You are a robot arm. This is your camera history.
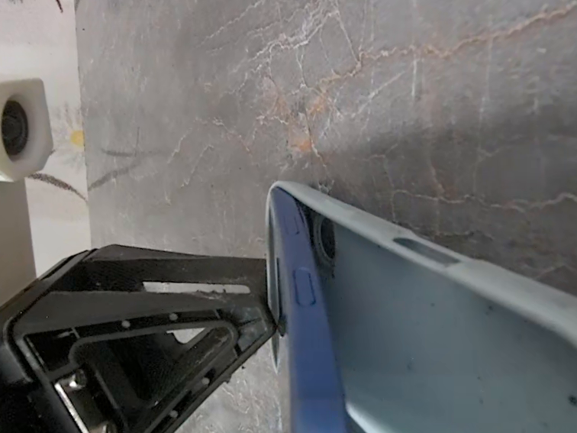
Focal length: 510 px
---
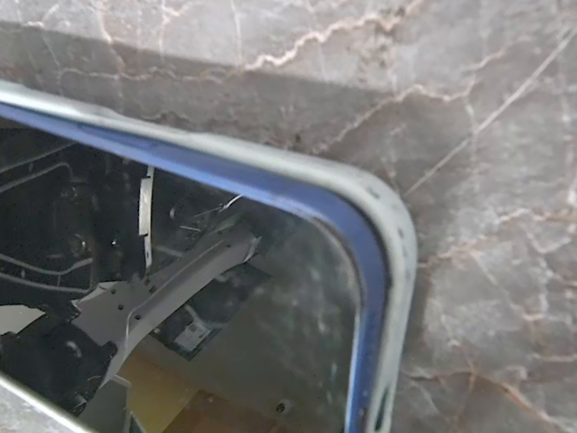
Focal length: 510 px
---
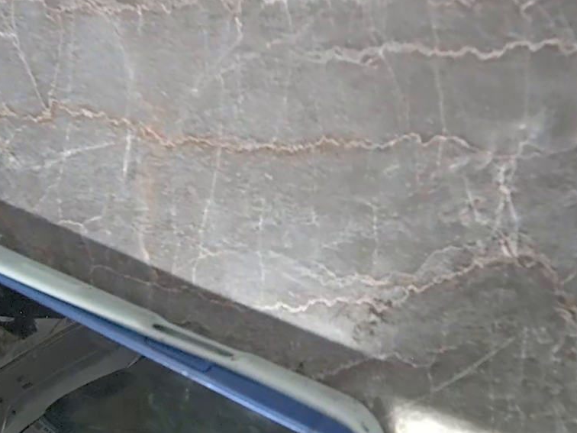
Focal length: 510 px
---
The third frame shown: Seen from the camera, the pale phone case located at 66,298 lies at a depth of thirteen centimetres.
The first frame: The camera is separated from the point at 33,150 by nineteen centimetres.
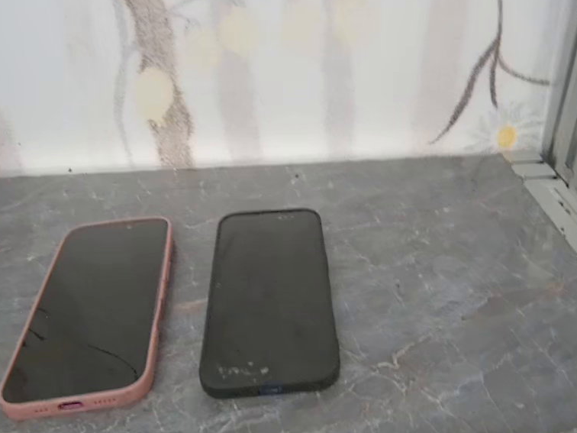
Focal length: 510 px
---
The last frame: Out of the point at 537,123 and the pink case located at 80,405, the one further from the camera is the point at 537,123.
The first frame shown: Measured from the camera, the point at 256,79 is twenty-two centimetres away.
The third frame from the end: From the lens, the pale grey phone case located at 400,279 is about nine centimetres away.
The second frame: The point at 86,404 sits thirteen centimetres from the camera.
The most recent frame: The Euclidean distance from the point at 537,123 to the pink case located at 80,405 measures forty-seven centimetres.
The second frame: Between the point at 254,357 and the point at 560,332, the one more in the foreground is the point at 560,332.
